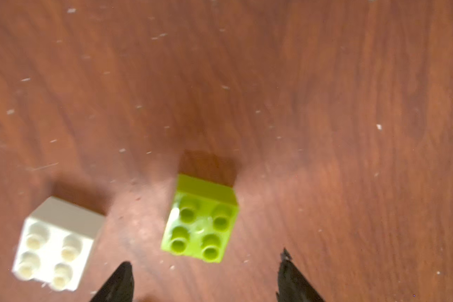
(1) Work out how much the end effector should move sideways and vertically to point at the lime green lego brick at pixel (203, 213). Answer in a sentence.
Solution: It needs 0.5 centimeters left and 1.2 centimeters up.
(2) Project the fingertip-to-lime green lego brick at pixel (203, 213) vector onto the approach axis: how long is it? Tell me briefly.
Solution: Roughly 2.2 centimeters.
